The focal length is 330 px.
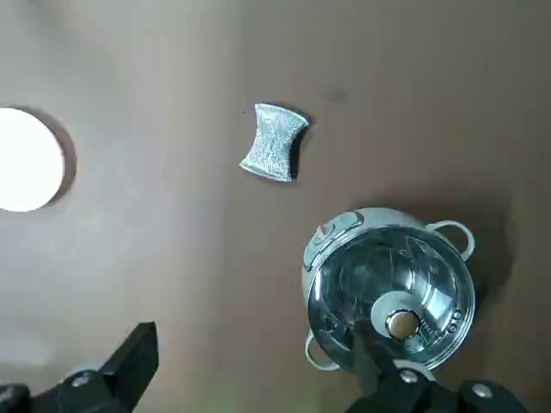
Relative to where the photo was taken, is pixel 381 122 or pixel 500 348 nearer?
pixel 381 122

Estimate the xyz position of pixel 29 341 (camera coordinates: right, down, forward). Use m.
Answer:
(-0.501, 0.270, 0.671)

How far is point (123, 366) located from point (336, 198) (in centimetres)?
51.1

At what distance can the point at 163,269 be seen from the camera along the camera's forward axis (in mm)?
630

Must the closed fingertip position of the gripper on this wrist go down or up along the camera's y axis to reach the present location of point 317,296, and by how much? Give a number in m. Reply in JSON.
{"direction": "down", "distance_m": 0.086}

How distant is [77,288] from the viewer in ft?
2.118

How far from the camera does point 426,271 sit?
543mm

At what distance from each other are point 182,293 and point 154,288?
5.4 cm

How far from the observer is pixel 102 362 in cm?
67.3

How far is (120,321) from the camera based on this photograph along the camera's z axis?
2.144ft

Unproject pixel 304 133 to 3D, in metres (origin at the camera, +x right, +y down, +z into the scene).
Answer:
(0.048, -0.128, 0.573)

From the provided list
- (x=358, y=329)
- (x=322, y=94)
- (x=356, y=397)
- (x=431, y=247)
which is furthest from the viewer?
(x=356, y=397)

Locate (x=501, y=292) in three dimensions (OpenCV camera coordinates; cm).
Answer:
(41.1, 15.4, 60.4)

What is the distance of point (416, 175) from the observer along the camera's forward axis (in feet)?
1.890

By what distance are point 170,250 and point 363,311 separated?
1.204 feet

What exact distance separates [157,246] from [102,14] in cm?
41.0

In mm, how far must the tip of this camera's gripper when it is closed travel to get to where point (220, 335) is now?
539

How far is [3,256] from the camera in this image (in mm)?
641

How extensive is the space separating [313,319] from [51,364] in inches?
22.30

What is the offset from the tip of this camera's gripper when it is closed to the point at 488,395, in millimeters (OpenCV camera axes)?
(64, -6, -69)

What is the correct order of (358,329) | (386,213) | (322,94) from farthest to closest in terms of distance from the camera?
(322,94), (386,213), (358,329)

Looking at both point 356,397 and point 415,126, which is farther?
point 356,397

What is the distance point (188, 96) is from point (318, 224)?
0.318m

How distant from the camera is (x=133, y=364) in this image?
117mm

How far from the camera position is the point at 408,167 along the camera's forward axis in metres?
0.574

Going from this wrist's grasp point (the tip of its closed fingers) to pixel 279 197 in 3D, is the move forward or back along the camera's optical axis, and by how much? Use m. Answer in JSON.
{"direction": "forward", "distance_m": 0.439}
